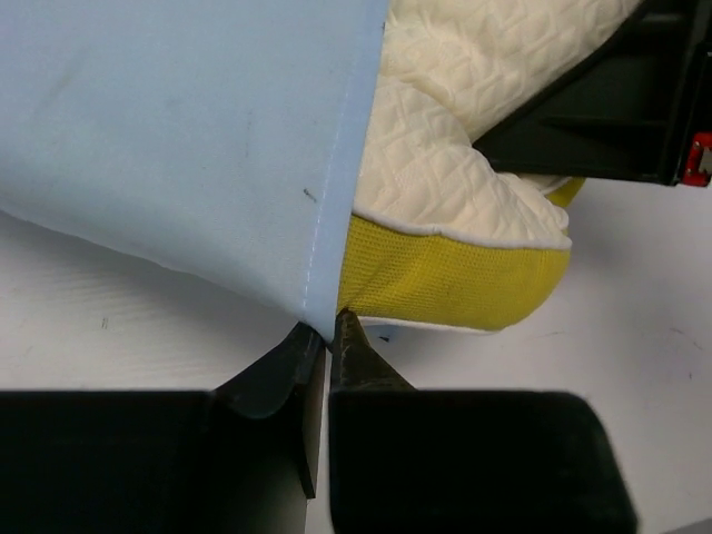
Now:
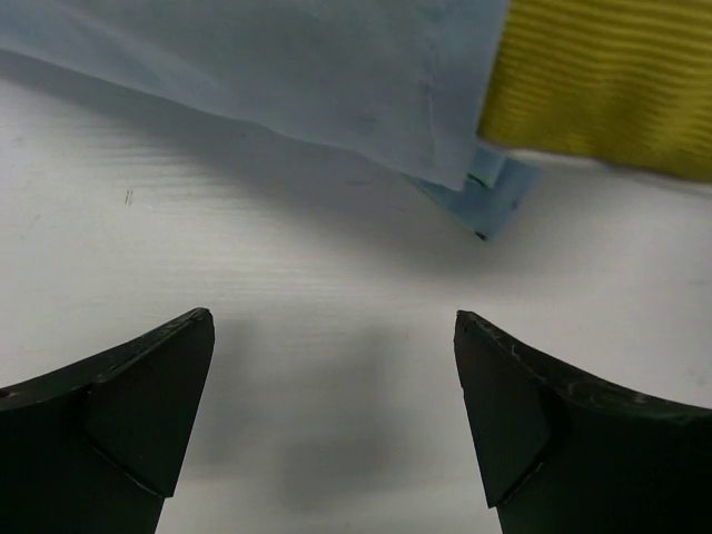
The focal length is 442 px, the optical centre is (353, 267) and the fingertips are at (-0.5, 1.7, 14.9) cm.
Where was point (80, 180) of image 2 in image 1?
[63, 315]
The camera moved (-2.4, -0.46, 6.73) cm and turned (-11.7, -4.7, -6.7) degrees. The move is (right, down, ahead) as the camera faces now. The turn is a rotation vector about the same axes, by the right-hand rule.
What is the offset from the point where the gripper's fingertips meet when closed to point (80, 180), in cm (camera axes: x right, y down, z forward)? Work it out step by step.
Same point in image 1: (63, 315)
Lens distortion: too large to triangulate
Depth by eye ~ 19.1 cm
Right of the camera ~ -12.1 cm
Down from the camera ~ -3.8 cm
Offset = (right, down, depth) - fingertips = (-12.1, -3.8, 19.1) - (-0.5, 1.7, 14.9) = (-11.6, -5.5, 4.2) cm
Would closing now pinch that exact spot? no
